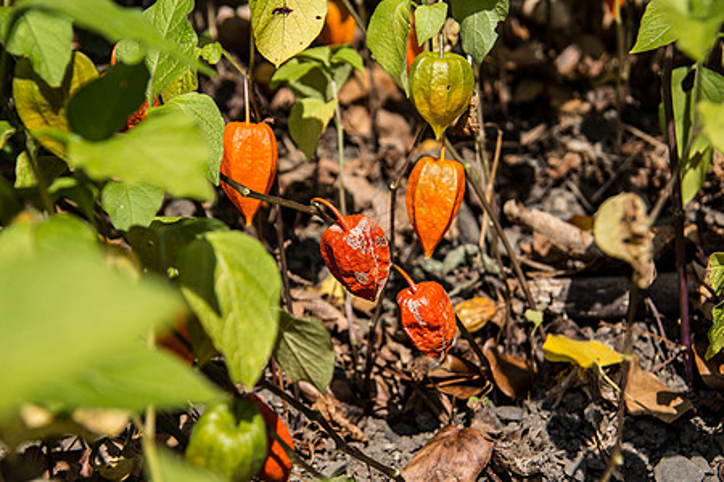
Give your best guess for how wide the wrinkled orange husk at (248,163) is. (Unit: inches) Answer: The real-world width of the wrinkled orange husk at (248,163) is close to 1.0in.
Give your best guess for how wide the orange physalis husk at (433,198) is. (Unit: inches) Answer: The real-world width of the orange physalis husk at (433,198) is close to 1.0in.
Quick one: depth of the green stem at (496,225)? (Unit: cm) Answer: The z-distance from the camera to the green stem at (496,225) is 58.3cm.
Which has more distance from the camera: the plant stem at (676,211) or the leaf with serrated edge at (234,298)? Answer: Of the leaf with serrated edge at (234,298) and the plant stem at (676,211), the one sitting further away is the plant stem.
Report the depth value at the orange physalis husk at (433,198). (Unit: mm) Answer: The orange physalis husk at (433,198) appears at a camera distance of 509mm.
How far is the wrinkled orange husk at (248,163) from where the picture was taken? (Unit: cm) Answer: The wrinkled orange husk at (248,163) sits 51.5cm from the camera.
